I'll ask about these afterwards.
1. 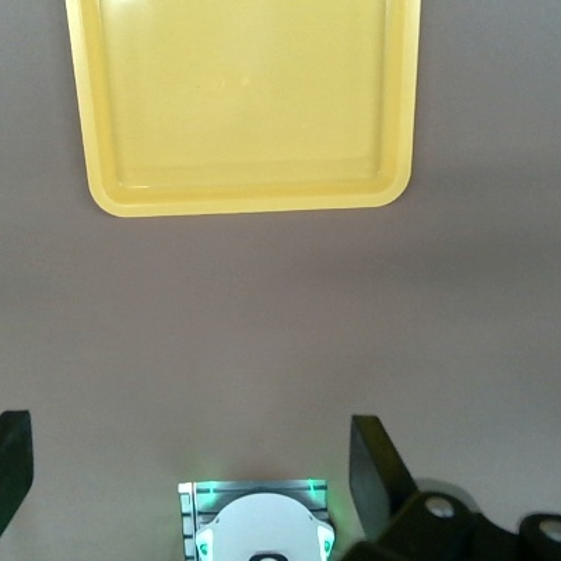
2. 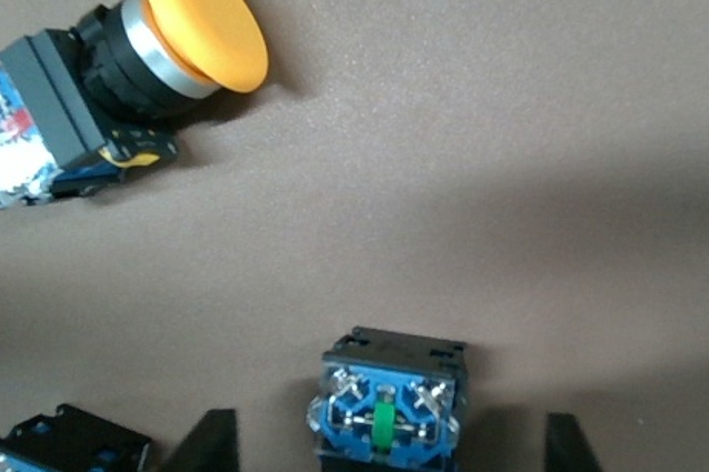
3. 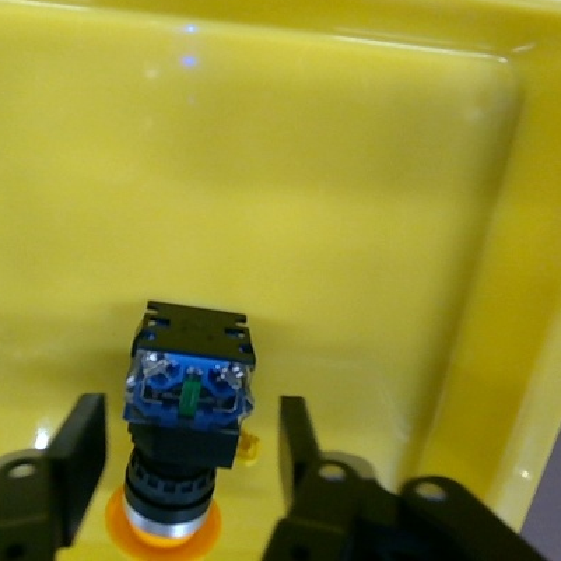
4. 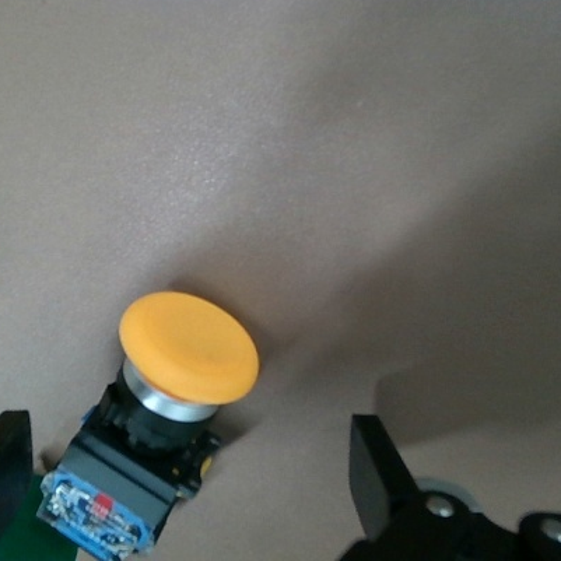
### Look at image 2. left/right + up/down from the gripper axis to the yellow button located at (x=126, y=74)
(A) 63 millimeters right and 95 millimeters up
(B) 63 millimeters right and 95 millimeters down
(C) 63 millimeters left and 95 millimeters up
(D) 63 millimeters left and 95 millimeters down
(C)

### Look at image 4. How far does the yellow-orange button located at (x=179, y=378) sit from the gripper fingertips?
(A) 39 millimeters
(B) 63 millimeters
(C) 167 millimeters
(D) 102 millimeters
(A)

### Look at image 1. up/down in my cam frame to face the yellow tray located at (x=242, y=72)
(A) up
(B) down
(A)

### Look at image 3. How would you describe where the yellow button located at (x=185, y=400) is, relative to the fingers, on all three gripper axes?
2 millimeters left, 12 millimeters up and 10 millimeters back

